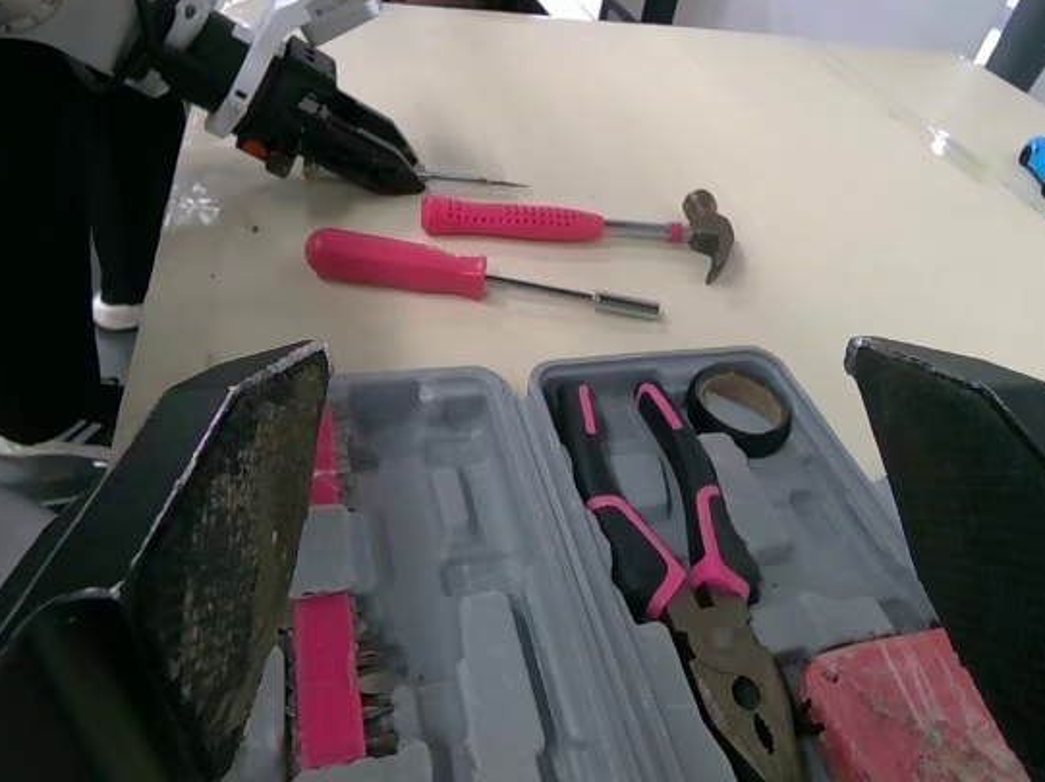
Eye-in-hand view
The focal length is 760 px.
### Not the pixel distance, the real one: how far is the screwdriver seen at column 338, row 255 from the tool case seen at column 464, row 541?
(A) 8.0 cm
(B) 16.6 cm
B

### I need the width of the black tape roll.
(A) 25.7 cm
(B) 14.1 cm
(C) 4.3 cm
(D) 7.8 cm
C

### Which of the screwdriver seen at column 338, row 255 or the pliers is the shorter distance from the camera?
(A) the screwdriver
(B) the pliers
B

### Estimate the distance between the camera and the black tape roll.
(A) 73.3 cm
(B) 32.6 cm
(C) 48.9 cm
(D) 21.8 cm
B

